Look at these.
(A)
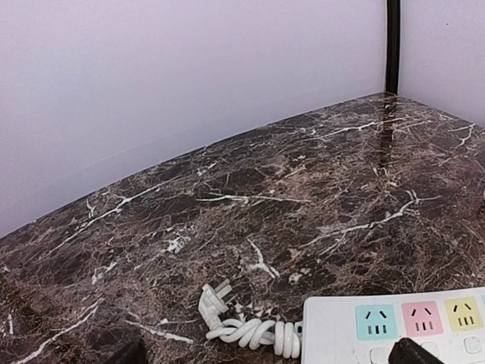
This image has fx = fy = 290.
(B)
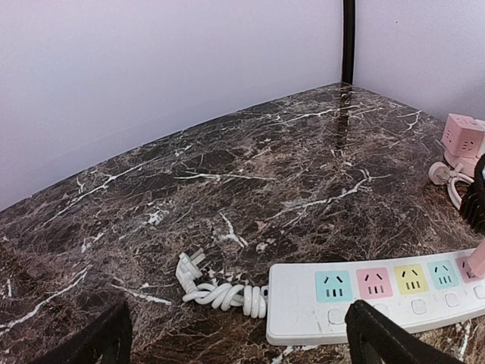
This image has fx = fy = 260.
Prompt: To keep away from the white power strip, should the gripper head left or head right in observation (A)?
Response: Left

